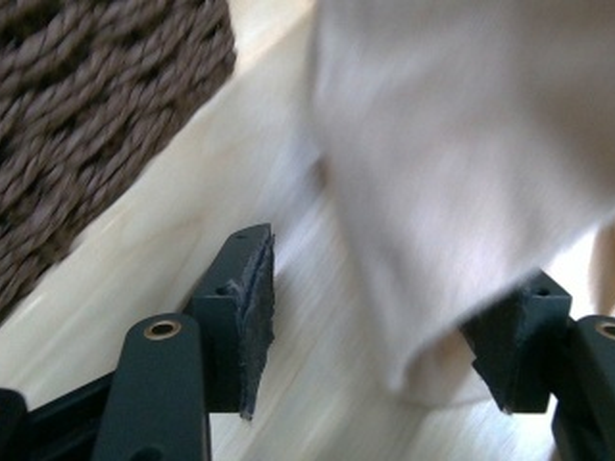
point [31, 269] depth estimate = 108 mm
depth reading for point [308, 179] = 123 mm
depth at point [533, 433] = 91 mm
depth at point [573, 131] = 114 mm
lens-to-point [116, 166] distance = 114 mm
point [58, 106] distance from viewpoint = 95 mm
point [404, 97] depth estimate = 127 mm
